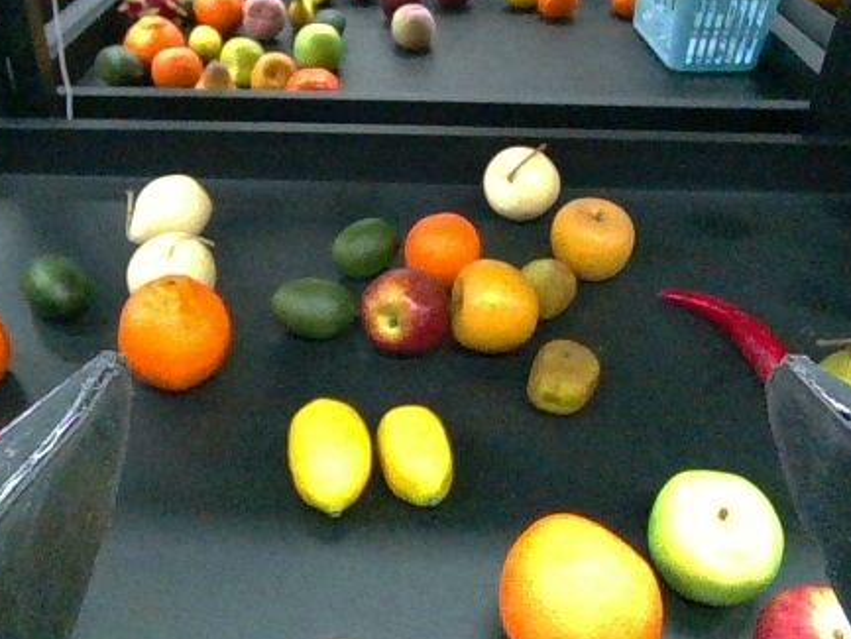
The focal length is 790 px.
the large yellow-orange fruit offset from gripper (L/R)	10.6 centimeters to the right
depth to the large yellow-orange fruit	44.2 centimeters
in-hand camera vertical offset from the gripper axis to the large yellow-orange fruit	34.1 centimeters down
